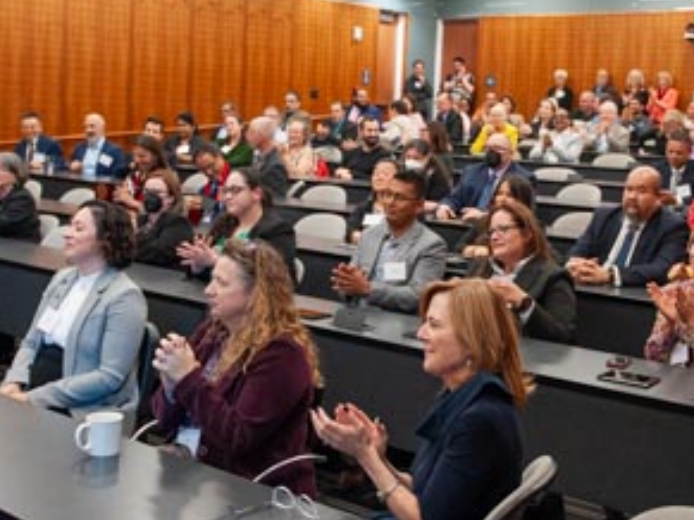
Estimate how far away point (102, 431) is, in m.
2.320
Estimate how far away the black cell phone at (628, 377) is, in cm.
317.8
